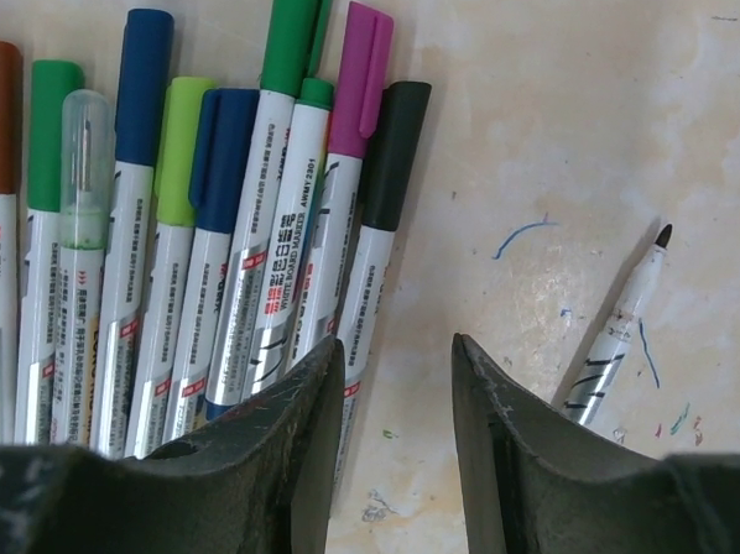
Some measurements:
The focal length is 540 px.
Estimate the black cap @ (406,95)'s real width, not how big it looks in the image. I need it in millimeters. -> 13 millimeters, roughly.
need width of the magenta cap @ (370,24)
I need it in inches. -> Around 0.5 inches, I'd say.
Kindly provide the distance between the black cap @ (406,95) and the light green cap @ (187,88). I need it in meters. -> Around 0.061 meters.
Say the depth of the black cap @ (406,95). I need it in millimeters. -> About 149 millimeters from the camera.
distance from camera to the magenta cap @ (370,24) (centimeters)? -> Looks like 14.6 centimeters.
